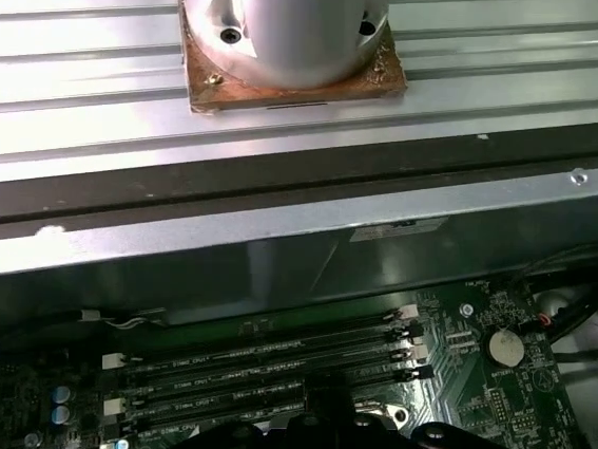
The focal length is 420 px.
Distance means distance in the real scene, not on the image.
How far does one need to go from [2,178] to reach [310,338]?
216 millimetres

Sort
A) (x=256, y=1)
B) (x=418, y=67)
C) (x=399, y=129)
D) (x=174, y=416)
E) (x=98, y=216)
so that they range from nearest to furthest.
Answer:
(x=98, y=216), (x=174, y=416), (x=256, y=1), (x=399, y=129), (x=418, y=67)

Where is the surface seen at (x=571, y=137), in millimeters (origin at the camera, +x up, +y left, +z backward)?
(21, -65, -99)

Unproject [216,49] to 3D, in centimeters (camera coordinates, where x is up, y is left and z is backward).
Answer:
(11.9, 5.6, -28.4)

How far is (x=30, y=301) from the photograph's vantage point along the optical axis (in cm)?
14.1

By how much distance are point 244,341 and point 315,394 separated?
9.3cm

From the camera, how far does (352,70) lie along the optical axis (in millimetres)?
299

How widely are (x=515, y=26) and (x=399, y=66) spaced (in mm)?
127

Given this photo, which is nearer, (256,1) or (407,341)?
(407,341)

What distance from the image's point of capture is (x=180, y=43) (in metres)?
0.312

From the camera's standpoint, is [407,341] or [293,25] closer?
[407,341]

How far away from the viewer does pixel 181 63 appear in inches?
12.04

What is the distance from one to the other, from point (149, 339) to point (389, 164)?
0.172 meters

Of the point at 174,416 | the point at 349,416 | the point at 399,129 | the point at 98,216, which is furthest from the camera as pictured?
the point at 399,129

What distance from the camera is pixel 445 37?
0.338 m

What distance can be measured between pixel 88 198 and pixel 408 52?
30.7cm

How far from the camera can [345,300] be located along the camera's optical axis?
227 mm

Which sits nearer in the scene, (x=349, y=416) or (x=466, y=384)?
(x=349, y=416)

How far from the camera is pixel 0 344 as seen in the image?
0.577 feet

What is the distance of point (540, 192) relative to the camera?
94 mm

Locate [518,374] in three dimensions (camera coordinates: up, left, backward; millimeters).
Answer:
(-82, -121, -227)

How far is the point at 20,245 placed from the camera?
0.257ft

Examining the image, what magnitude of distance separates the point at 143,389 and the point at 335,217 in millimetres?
165
